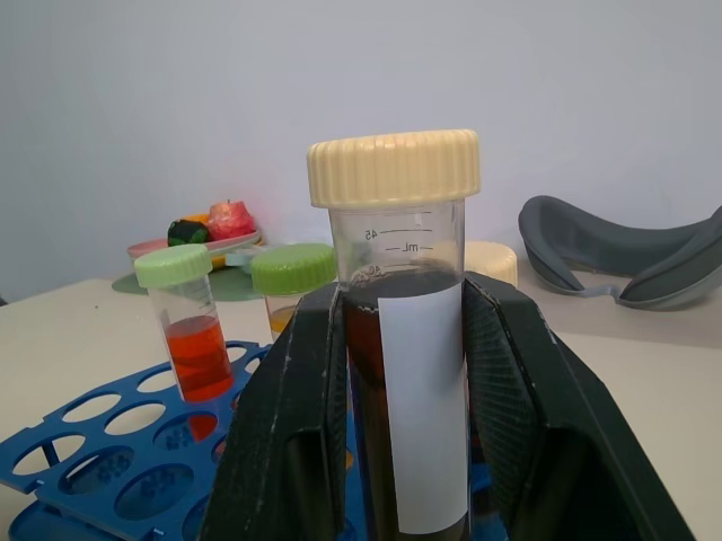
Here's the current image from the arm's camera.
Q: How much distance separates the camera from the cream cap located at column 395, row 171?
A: 0.076 m
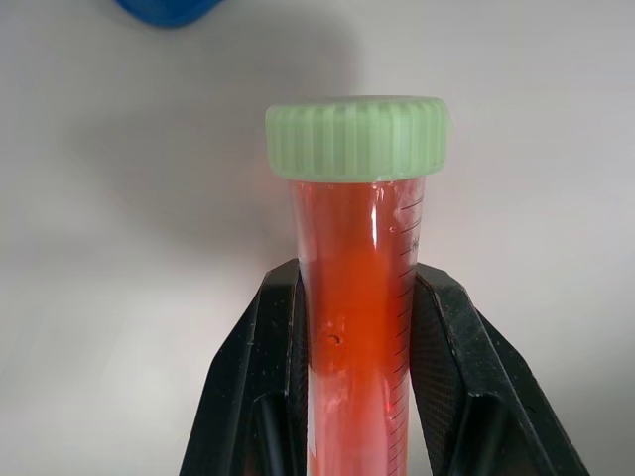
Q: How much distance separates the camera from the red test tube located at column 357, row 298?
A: 0.076 m
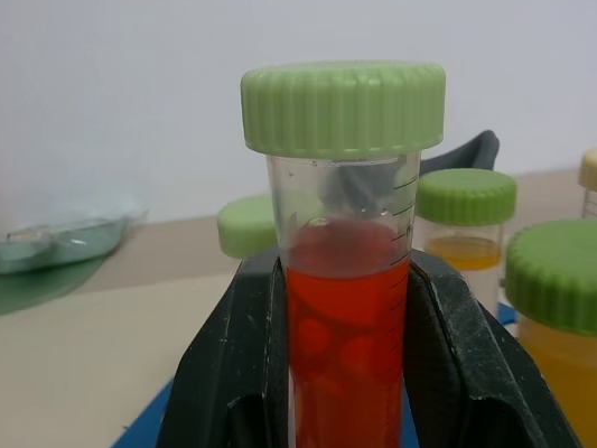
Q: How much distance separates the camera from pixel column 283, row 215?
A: 0.076 m
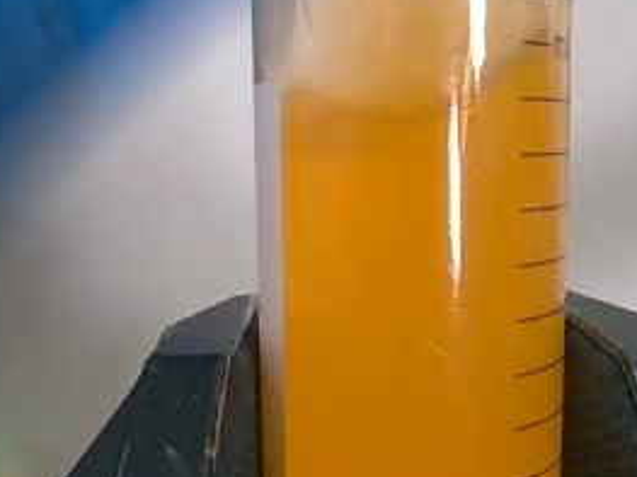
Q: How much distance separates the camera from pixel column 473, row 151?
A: 0.075 m
